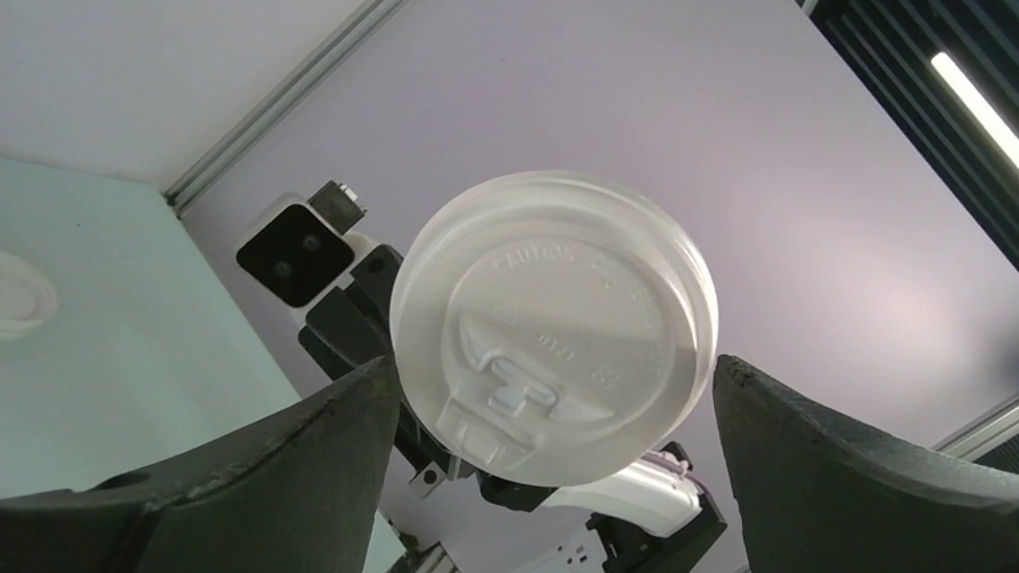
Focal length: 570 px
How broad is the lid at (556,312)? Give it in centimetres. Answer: About 8 centimetres
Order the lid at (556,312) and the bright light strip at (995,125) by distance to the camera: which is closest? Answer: The lid
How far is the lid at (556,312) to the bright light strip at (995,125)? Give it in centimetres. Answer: About 302 centimetres
